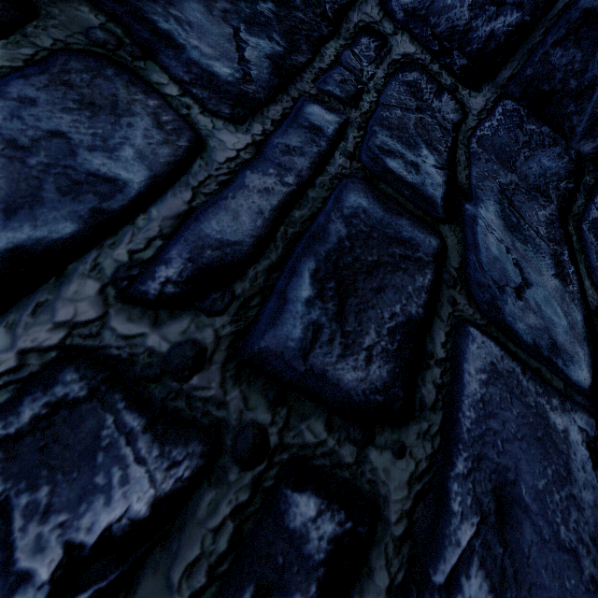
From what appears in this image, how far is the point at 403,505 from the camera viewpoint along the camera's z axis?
51 centimetres

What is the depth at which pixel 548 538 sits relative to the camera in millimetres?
603

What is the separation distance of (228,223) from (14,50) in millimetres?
514

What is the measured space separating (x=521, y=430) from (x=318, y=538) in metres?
0.55

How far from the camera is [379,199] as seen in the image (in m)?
0.84

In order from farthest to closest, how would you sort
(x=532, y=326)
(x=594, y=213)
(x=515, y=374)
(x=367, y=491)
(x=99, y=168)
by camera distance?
(x=594, y=213)
(x=532, y=326)
(x=515, y=374)
(x=99, y=168)
(x=367, y=491)

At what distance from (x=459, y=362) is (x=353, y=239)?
382 millimetres

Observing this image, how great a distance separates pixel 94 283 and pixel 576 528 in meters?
1.06

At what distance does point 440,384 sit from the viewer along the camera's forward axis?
0.65 metres

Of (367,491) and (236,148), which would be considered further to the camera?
(236,148)

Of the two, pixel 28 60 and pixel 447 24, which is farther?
pixel 447 24

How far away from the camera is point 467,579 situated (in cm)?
50

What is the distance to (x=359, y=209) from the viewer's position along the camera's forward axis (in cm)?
78

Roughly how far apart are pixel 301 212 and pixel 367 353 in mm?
351

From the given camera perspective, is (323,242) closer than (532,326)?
Yes

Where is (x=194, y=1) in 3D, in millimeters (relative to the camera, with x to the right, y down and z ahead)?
(-303, -865, 869)

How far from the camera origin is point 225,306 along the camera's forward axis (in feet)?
1.74

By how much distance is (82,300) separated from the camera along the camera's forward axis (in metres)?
0.45

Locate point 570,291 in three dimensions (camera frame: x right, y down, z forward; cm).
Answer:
(96, -2, 106)

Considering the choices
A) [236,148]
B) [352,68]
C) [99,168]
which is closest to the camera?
[99,168]

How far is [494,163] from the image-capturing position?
4.10ft

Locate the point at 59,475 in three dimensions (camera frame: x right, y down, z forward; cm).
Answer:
(-29, 21, 36)

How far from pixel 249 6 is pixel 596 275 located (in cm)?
162
